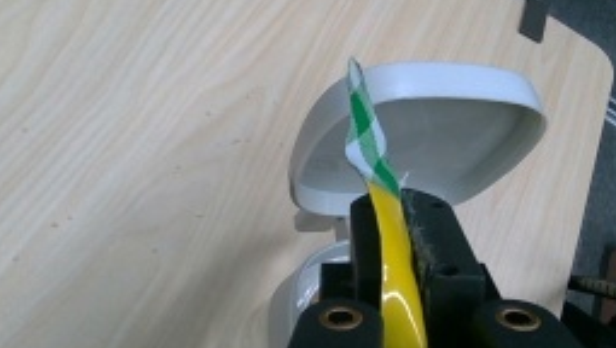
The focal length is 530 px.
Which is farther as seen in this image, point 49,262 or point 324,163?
point 49,262

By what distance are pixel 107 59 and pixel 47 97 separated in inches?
1.62

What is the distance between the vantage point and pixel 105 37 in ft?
1.07

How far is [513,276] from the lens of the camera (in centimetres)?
32.3

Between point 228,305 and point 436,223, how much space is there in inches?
7.91

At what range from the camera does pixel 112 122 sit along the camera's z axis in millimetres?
305

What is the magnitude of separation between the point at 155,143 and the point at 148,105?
0.03 m

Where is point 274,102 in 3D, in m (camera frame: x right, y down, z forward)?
(-0.020, -0.044, 0.336)

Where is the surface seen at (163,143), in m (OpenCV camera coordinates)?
(-0.081, -0.017, 0.306)

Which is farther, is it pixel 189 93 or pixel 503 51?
pixel 503 51

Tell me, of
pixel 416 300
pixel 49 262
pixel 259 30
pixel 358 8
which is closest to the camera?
pixel 416 300

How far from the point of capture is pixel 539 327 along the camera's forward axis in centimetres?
6.6

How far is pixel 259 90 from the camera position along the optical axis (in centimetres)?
33.7

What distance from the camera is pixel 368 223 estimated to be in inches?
3.81

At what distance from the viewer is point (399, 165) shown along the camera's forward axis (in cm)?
18.1

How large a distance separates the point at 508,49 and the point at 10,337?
37.8 cm

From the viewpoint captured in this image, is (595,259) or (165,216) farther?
(595,259)

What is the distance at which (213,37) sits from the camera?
346 mm

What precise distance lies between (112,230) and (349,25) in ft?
0.70

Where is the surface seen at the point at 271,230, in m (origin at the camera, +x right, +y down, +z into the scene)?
(-0.020, 0.032, 0.299)

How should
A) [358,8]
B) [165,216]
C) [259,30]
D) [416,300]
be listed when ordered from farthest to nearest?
1. [358,8]
2. [259,30]
3. [165,216]
4. [416,300]

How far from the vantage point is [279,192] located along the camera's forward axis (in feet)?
1.02

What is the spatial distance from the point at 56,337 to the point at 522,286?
265mm
